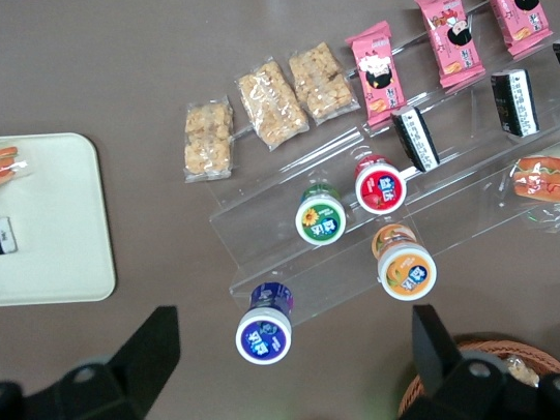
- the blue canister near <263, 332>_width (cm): 5.2
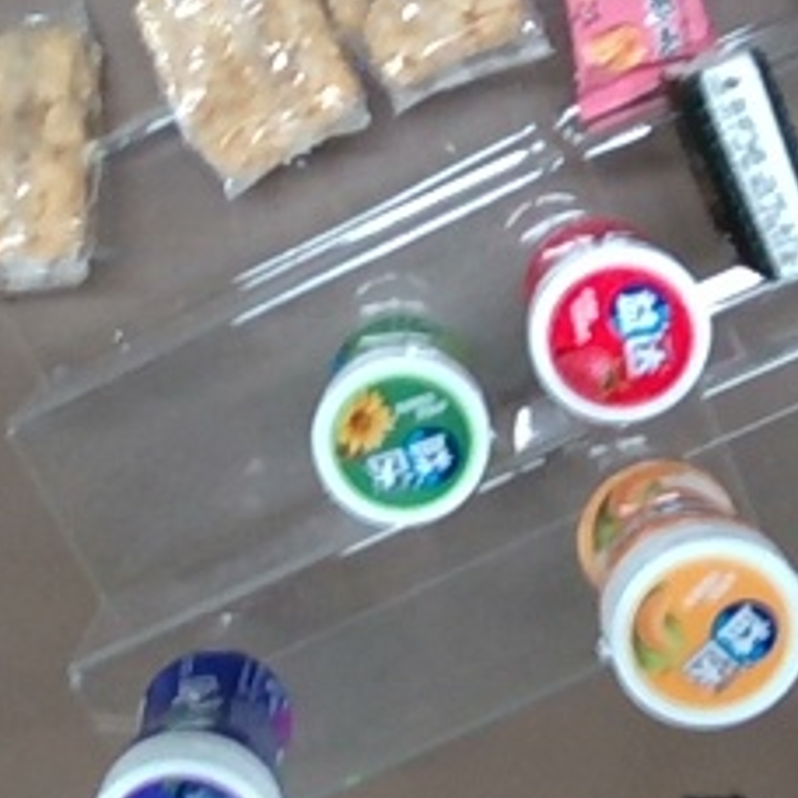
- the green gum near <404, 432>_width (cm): 5.5
